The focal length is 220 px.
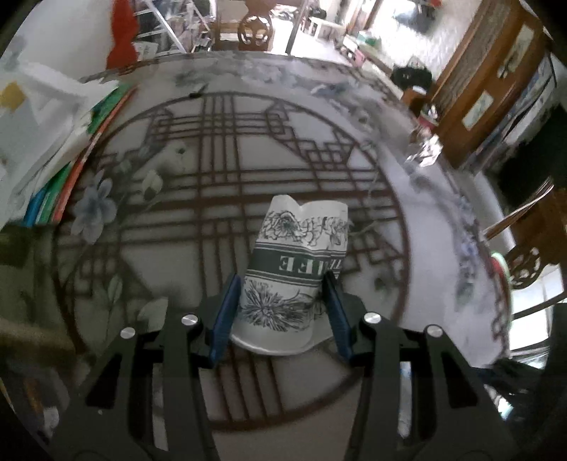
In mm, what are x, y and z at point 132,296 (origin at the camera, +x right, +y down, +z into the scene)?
(-129, 65, 149)

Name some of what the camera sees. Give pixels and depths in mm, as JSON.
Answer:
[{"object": "crumpled cup", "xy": [296, 270], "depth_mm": 100}]

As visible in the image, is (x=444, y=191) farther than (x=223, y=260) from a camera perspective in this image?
Yes

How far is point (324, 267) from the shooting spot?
0.350ft

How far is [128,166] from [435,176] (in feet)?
1.544

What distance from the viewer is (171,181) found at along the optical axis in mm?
208

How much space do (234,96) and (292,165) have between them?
16.9cm

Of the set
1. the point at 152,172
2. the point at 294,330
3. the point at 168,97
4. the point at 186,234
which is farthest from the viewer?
the point at 168,97

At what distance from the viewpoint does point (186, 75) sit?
0.320 m

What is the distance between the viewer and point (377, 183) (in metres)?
0.266

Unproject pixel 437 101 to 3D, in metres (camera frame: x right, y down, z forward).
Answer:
(1.768, -1.378, 1.720)

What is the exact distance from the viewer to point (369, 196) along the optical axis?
252mm

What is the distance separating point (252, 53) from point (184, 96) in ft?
0.866

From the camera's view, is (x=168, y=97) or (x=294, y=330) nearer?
(x=294, y=330)

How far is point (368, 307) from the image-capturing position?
186 millimetres

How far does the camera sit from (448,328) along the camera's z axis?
18.7cm

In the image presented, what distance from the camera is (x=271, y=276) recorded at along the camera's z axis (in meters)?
0.100

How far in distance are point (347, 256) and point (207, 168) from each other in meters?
0.174
